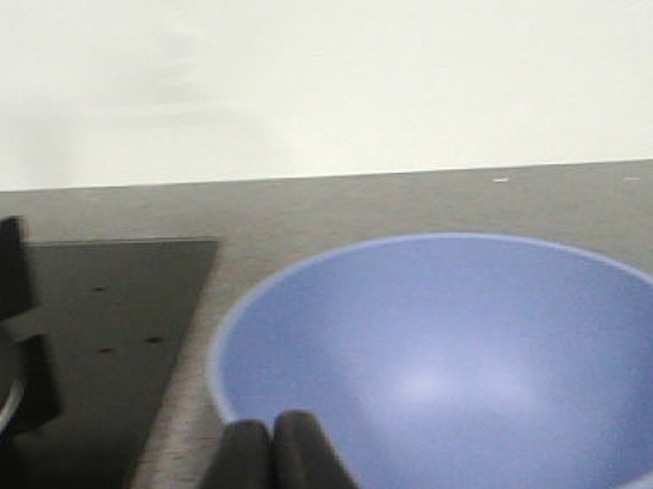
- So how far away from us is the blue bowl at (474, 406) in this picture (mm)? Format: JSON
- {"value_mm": 330}
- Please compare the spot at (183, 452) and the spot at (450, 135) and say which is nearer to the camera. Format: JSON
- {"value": "spot at (183, 452)"}
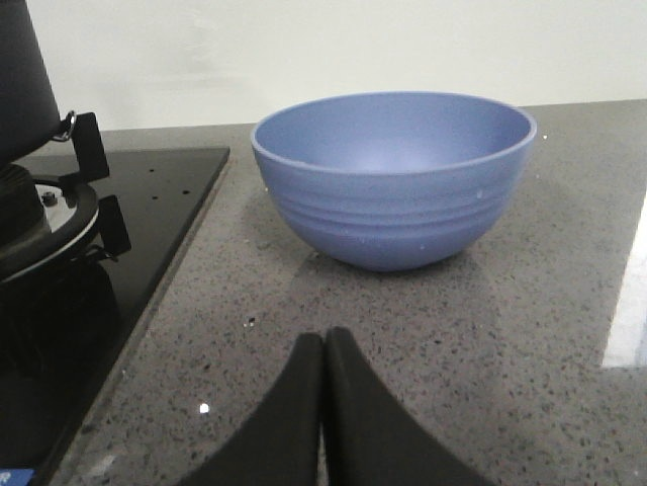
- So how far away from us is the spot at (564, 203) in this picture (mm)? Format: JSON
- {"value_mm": 338}
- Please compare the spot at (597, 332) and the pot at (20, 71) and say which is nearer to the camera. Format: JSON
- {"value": "spot at (597, 332)"}
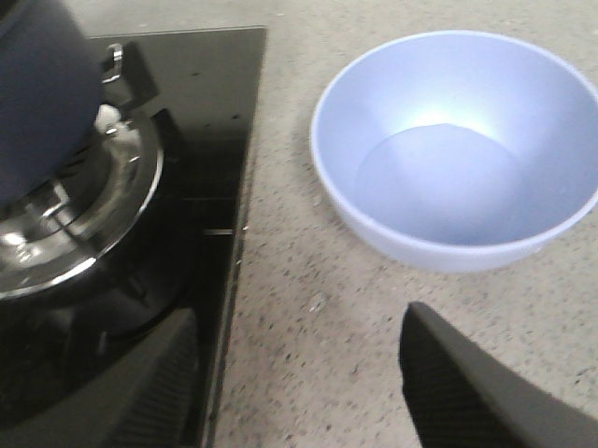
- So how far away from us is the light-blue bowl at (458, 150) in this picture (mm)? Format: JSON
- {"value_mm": 304}
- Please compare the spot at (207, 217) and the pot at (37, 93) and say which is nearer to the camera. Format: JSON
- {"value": "pot at (37, 93)"}
